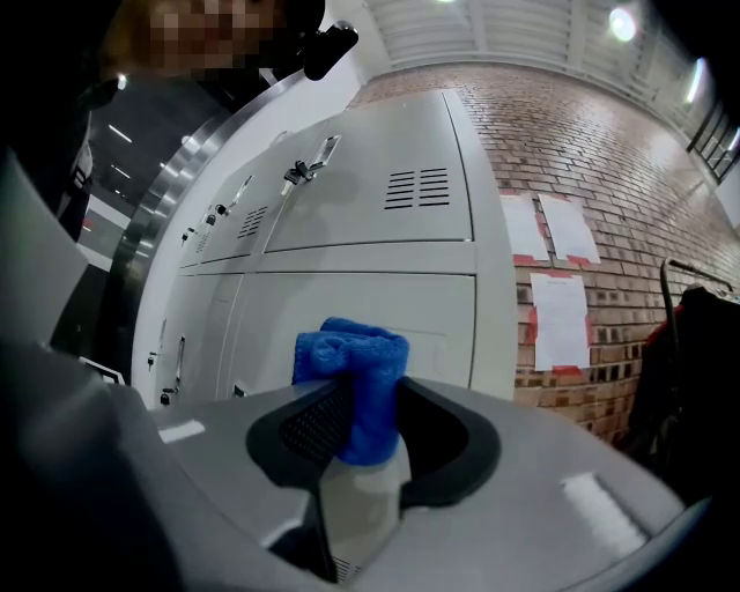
How far is pixel (286, 345) from me, looking through this camera?
(A) 6.3 inches (B) 3.6 inches
A
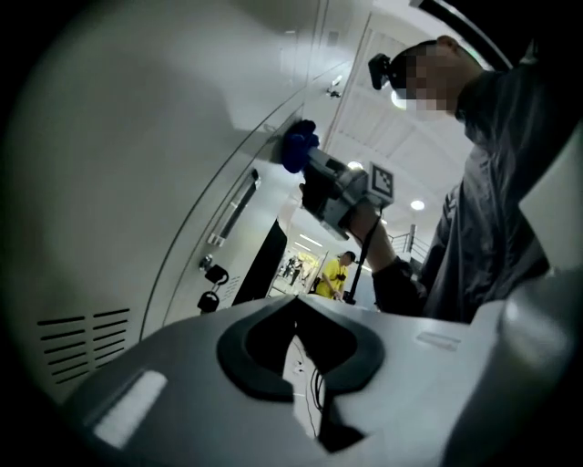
How far is pixel (166, 272) from me, looking through this camera?
(A) 3.3 inches (B) 1.9 inches
A
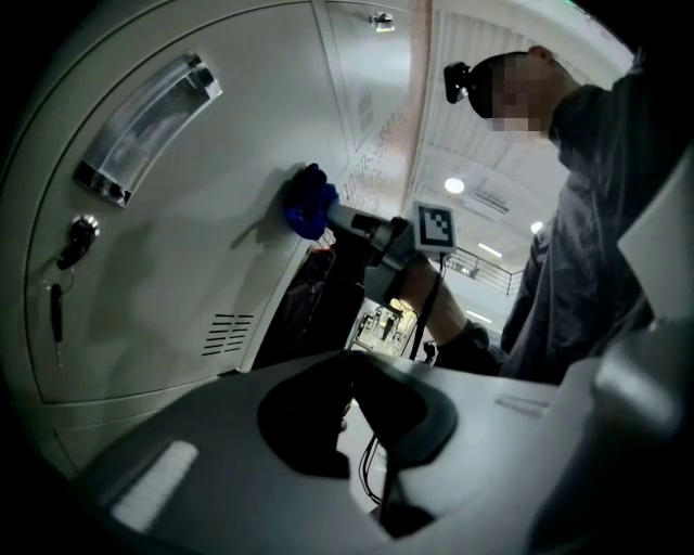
How far is pixel (253, 334) from me, looking through this camera?
(A) 4.7 inches (B) 9.1 inches
B
